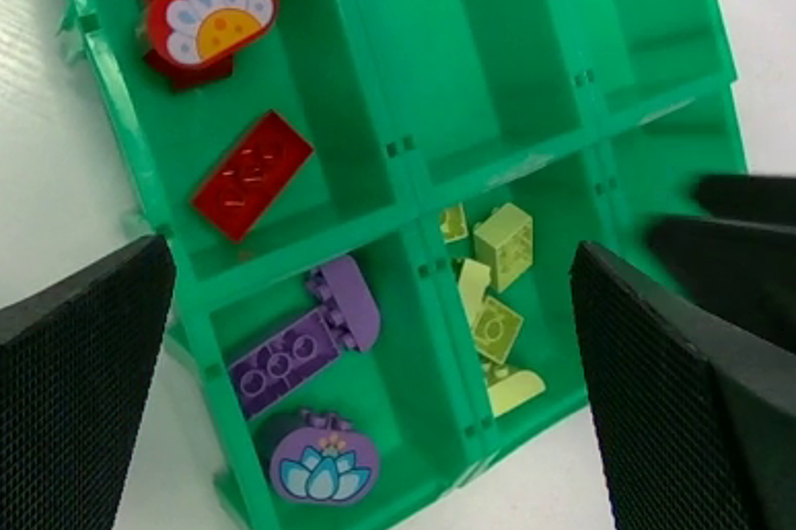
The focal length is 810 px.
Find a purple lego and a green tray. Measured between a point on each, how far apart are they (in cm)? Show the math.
Purple lego: pixel (323, 463), depth: about 41.7 cm
Green tray: pixel (496, 35), depth: about 47.5 cm
Offset in the image plane: about 25.0 cm
Depth offset = 47.5 - 41.7 = 5.8 cm
Straight-line distance = sqrt(offset in the image plane^2 + depth offset^2) = sqrt(25.0^2 + 5.8^2) = 25.7 cm
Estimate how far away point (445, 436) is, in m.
0.425
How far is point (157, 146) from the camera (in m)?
0.402
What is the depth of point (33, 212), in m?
0.381
